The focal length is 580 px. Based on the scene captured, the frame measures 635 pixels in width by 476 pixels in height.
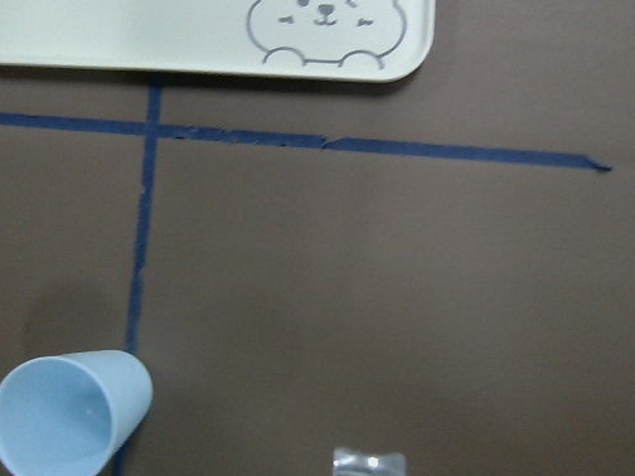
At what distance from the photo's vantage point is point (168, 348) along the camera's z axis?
1.373ft

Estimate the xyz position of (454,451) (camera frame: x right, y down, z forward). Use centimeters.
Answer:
(9.2, 14.4, 39.7)

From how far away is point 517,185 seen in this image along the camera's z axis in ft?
1.296

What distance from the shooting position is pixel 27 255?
43.0cm

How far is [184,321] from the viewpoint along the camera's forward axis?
418mm

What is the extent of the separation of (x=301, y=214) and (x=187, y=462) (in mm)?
193

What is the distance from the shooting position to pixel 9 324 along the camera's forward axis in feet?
1.415

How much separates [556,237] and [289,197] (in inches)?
7.23

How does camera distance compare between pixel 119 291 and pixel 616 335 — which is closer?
pixel 616 335

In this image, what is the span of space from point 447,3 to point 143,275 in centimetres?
28.9

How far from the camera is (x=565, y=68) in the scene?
39.3 cm

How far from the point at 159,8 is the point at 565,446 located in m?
0.416

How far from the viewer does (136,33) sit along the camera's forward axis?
422 millimetres

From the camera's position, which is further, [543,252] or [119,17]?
[119,17]

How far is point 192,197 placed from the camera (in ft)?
1.371

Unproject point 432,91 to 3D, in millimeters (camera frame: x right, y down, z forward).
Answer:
(80, -102, 401)

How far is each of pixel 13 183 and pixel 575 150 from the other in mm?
402

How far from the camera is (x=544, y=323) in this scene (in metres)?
0.392

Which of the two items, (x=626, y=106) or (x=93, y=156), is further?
(x=93, y=156)

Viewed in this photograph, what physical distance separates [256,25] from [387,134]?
12.2 cm

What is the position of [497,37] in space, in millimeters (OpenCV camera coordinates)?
(124, -138, 397)
